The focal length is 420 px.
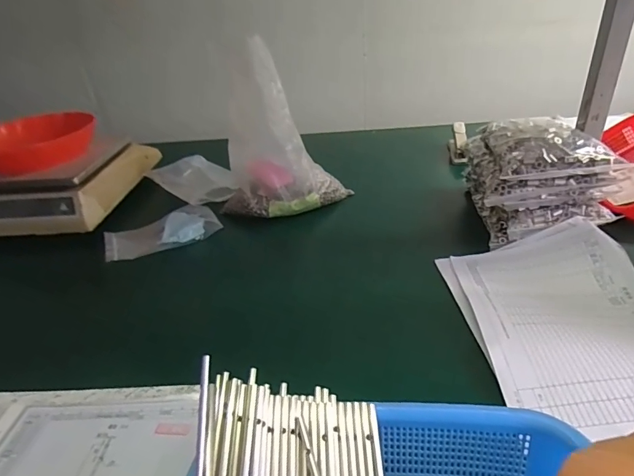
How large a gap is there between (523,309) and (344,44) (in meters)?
1.31

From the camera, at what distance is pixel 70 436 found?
39.4 centimetres

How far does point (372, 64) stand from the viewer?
5.102 ft

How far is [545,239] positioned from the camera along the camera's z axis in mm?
552

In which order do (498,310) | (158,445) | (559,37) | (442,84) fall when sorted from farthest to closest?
(442,84) → (559,37) → (498,310) → (158,445)

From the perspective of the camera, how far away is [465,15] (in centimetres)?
151.0

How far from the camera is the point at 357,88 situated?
1589 millimetres

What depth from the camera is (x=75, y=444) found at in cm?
38.6

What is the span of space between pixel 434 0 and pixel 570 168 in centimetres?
123.5

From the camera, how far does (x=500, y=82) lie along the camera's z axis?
159.7 cm

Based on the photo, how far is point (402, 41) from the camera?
154.4 centimetres

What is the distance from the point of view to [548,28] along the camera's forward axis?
143.8cm

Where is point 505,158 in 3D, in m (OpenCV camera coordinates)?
(0.257, -0.108, 0.552)

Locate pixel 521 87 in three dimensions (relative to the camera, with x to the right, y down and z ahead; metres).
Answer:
(0.791, -0.580, 1.564)

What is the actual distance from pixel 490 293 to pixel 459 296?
0.04m

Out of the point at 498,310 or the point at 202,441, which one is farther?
the point at 498,310

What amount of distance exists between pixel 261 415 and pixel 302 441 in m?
0.04

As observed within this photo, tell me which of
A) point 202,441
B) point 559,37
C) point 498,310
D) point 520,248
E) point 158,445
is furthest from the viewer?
point 559,37

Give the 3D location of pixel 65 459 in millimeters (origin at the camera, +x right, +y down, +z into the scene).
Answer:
(-220, 194, 376)

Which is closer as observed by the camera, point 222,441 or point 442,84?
point 222,441

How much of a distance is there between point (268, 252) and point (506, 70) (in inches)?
51.09

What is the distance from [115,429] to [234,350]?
42.0 centimetres

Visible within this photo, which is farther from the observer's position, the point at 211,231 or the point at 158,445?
the point at 211,231
